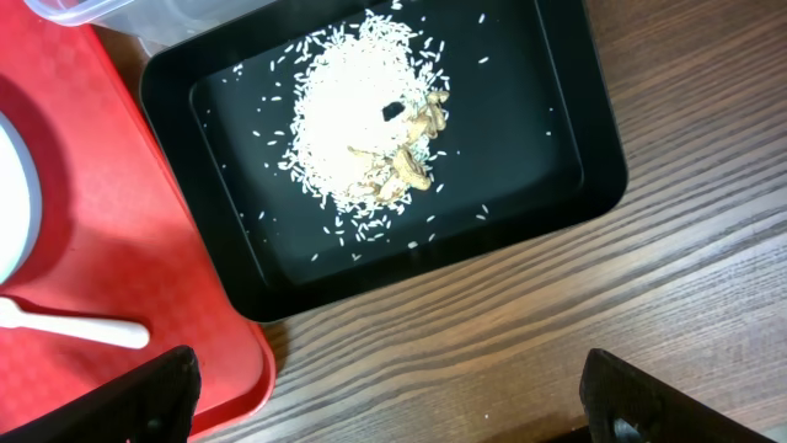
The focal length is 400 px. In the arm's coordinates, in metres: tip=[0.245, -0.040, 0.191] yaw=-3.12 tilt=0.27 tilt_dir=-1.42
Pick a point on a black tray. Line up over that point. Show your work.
Black tray: pixel (545, 179)
Where the gripper would land: (400, 224)
Error right in the image ≈ 0.101 m
Error up in the image ≈ 0.034 m
Image right, in the arm's axes = (cos(yaw), sin(yaw)) = (cos(-3.12), sin(-3.12)) = (-1.000, -0.022)
Image up, in the arm's axes = (-sin(yaw), cos(yaw)) = (0.022, -1.000)
Move = error right × image right + error up × image up = 0.101 × (-1.000, -0.022) + 0.034 × (0.022, -1.000) = (-0.100, -0.036) m
Target = tip + move = (0.245, -0.040) + (-0.100, -0.036) = (0.145, -0.076) m
Length of the move = √((-0.100)² + (-0.036)²) = 0.106 m
Already lined up (within 0.02 m)? 0.106 ≥ 0.02, so no
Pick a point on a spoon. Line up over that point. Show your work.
Spoon: pixel (118, 332)
Where the gripper would land: (400, 224)
Error right in the image ≈ -0.224 m
Error up in the image ≈ -0.092 m
Image right, in the arm's axes = (cos(yaw), sin(yaw)) = (cos(-3.12), sin(-3.12)) = (-1.000, -0.022)
Image up, in the arm's axes = (-sin(yaw), cos(yaw)) = (0.022, -1.000)
Move = error right × image right + error up × image up = -0.224 × (-1.000, -0.022) + (-0.092) × (0.022, -1.000) = (0.222, 0.097) m
Target = tip + move = (0.245, -0.040) + (0.222, 0.097) = (0.467, 0.057) m
Length of the move = √(0.222² + 0.097²) = 0.242 m
Already lined up (within 0.02 m)? 0.242 ≥ 0.02, so no
